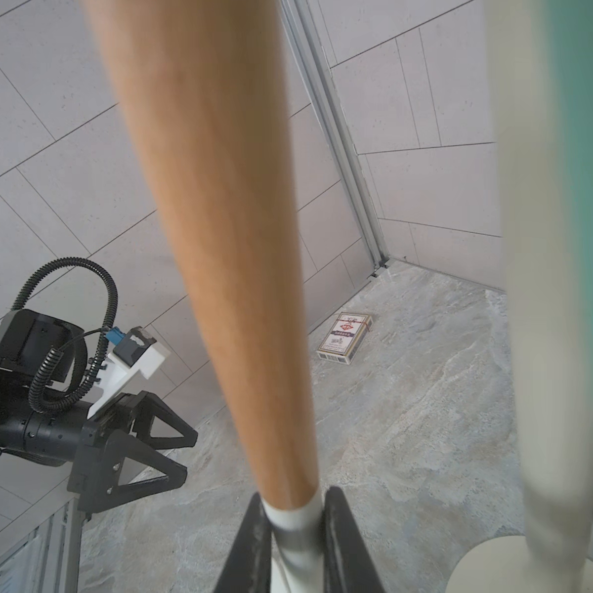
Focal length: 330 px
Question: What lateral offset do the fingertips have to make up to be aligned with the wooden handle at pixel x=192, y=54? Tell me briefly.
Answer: Close to 0.011 metres to the left.

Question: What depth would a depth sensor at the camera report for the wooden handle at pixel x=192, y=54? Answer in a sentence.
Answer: I'd say 0.035 metres.

